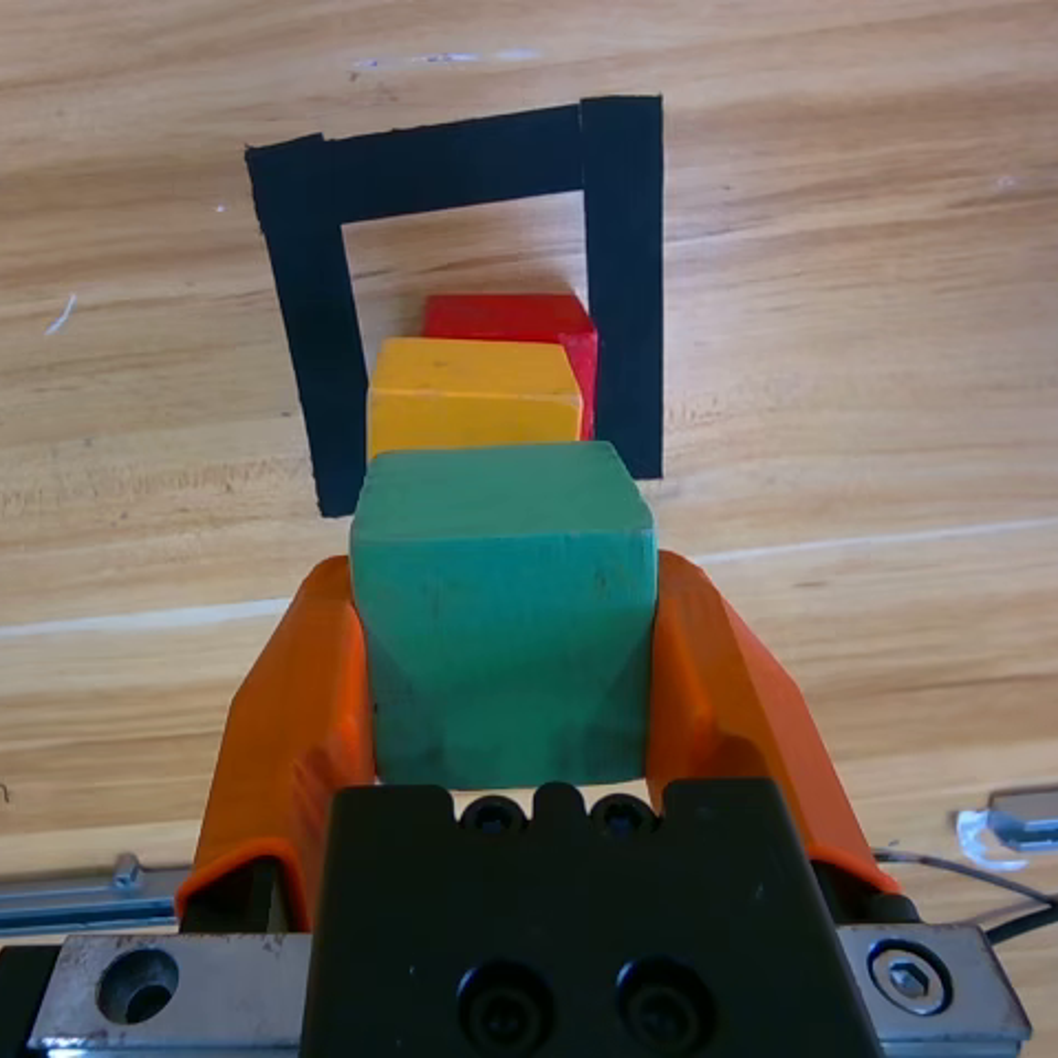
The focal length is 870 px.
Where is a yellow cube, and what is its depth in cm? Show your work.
Pixel: (439, 391)
Endpoints: (368, 399), (575, 382)
Size in pixels = √((575 − 368)² + (399 − 382)²) = 208 px
Physical size ≈ 4.0 cm
Distance = focal length × physical size / size in pixels = 870 × 4.0 / 208 = 16.7 cm
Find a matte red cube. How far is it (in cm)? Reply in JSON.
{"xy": [488, 318], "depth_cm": 20.9}
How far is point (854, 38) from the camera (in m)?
0.201
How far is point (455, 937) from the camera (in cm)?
6.6
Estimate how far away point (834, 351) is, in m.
0.237
